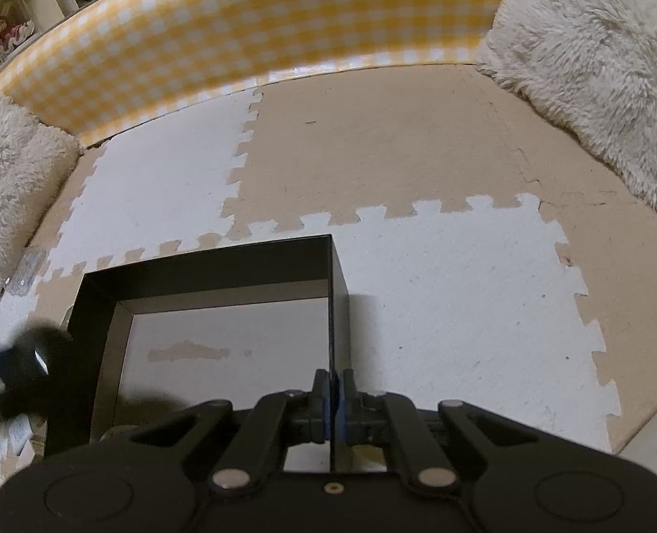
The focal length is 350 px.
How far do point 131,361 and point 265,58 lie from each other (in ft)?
1.369

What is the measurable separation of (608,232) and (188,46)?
0.533 m

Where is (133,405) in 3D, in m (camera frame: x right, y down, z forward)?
(-0.152, 0.105, 0.226)

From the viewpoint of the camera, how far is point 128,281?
0.214 meters

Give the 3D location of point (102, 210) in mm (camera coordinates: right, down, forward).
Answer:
(-291, -76, 381)

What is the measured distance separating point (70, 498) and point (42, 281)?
44.5cm

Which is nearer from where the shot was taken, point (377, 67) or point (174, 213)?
point (174, 213)

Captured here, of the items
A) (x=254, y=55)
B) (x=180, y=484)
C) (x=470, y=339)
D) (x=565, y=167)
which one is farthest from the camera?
(x=254, y=55)

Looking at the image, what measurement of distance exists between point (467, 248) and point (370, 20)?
337mm

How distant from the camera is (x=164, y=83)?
1.445ft

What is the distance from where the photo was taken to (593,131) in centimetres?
26.1

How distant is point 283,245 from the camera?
18.8 centimetres

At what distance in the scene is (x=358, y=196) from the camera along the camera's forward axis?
0.981 ft

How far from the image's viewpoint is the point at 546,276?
0.739ft

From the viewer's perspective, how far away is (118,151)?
0.461 meters

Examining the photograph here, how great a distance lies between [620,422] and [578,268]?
0.122 metres

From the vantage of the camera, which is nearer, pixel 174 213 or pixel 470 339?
pixel 470 339

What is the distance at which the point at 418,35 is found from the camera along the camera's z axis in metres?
0.395

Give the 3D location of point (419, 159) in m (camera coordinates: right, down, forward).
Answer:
(0.085, -0.101, 0.312)

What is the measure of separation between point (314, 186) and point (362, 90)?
182 millimetres

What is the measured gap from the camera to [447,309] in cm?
22.7

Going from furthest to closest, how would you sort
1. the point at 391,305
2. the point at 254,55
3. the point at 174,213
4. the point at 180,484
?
the point at 254,55 → the point at 174,213 → the point at 391,305 → the point at 180,484

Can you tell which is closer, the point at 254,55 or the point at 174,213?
the point at 174,213
